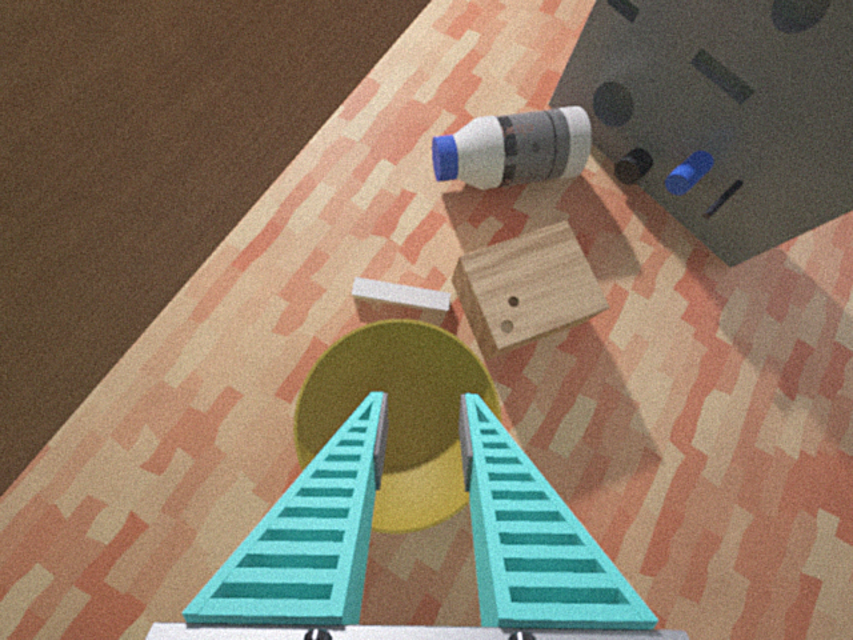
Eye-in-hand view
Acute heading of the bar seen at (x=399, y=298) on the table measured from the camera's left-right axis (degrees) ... 9
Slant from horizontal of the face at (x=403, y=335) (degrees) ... 61
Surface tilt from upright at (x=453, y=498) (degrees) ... 24
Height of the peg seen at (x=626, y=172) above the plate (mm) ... 16
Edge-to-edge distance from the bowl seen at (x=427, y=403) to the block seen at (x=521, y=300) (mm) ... 12
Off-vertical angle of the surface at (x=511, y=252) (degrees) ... 90
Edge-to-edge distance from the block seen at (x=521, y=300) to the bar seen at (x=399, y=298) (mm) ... 6
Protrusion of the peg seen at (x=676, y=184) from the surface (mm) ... 27
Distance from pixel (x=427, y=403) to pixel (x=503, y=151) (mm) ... 174
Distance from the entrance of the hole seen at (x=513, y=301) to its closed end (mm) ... 5
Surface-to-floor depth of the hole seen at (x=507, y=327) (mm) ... 3
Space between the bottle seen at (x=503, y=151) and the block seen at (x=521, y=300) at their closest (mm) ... 45
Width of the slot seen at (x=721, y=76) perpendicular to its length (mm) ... 10
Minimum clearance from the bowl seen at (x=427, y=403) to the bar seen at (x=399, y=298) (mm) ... 31
